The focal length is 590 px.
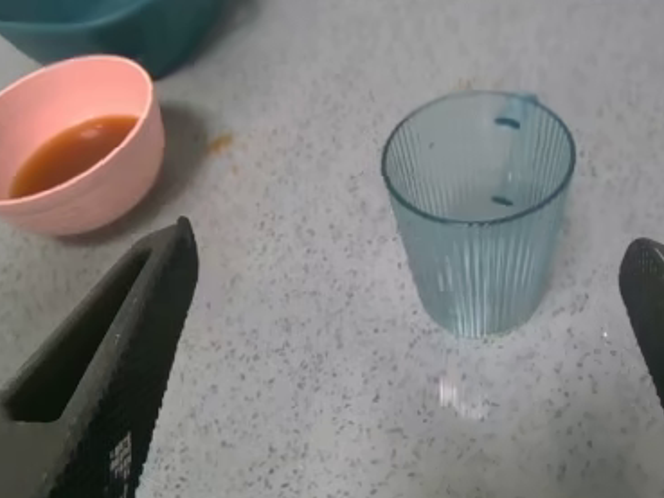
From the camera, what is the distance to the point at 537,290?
295 mm

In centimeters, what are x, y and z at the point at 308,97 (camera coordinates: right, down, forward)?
(-1.9, -12.4, 48.7)

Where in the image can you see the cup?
[479,211]

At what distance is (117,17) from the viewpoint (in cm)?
46.7

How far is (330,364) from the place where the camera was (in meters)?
0.330

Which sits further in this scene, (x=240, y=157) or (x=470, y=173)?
(x=240, y=157)

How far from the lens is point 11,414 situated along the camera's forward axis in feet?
0.261

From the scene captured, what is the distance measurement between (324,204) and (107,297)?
0.314 m

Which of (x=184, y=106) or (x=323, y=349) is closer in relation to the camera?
(x=323, y=349)

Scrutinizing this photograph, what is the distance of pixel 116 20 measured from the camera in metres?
0.468

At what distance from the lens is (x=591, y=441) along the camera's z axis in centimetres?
27.1

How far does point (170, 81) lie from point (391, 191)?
14.25 inches

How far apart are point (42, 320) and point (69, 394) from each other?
0.350 metres

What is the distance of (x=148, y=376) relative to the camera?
0.098 meters

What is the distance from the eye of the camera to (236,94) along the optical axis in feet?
1.678

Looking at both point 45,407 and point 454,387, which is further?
point 454,387

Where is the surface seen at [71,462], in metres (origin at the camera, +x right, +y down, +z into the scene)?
(-0.033, 0.027, 0.073)

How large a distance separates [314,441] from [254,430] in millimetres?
35
